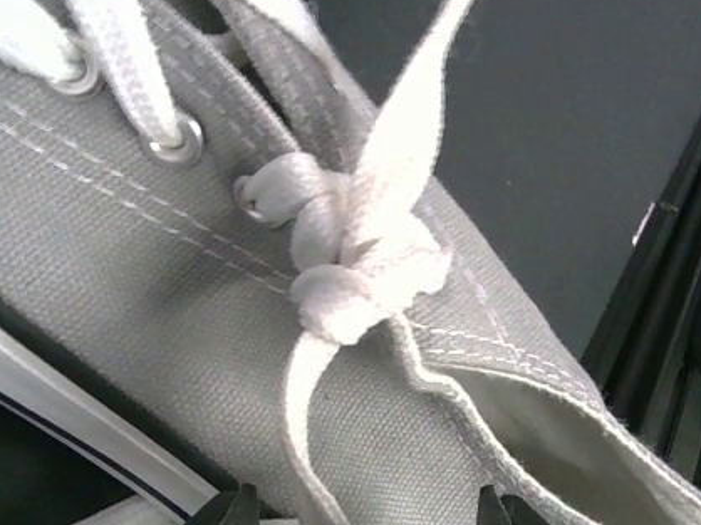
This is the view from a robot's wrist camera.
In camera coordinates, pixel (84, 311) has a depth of 0.09m.
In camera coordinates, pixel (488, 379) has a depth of 0.11m.
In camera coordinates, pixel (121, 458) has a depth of 0.10m.
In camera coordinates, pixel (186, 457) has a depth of 0.10m.
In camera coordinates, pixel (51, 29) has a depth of 0.09m.
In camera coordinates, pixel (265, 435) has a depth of 0.10m.
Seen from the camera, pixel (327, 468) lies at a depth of 0.11m.
